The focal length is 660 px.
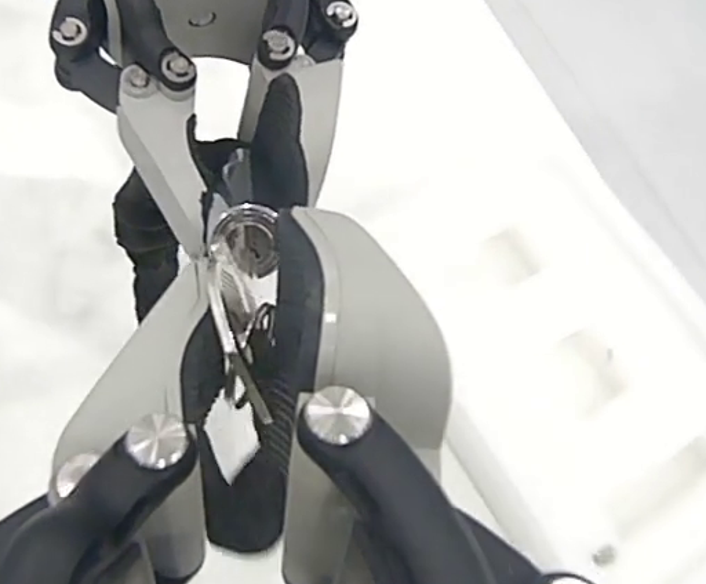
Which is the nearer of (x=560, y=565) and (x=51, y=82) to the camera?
(x=560, y=565)

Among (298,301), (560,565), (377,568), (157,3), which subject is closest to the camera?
(377,568)

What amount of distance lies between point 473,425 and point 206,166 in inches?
11.62

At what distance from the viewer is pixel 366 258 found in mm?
109

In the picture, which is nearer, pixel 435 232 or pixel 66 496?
pixel 66 496

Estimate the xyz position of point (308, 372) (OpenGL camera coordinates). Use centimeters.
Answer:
(-0.7, -1.2, -10.1)

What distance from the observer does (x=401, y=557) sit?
7.4 centimetres

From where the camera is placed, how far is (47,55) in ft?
1.626

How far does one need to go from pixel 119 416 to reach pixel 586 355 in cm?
42.8

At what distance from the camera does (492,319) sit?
1.528 feet

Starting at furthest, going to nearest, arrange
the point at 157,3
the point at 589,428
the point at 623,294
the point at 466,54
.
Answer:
the point at 466,54, the point at 623,294, the point at 589,428, the point at 157,3

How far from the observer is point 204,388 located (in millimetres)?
108

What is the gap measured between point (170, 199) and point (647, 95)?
1.547m

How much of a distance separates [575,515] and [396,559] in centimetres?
38.9

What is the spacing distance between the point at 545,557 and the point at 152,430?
37.6 centimetres

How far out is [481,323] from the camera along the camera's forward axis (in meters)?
0.461

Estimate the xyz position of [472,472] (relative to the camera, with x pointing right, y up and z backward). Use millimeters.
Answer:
(73, -113, -434)

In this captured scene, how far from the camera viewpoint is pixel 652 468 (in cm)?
45.3

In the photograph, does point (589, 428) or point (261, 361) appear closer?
point (261, 361)

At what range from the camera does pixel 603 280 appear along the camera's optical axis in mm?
495

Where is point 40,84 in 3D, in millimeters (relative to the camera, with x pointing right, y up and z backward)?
(-248, 165, -484)

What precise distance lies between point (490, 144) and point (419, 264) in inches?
5.74

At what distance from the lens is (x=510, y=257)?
490 mm
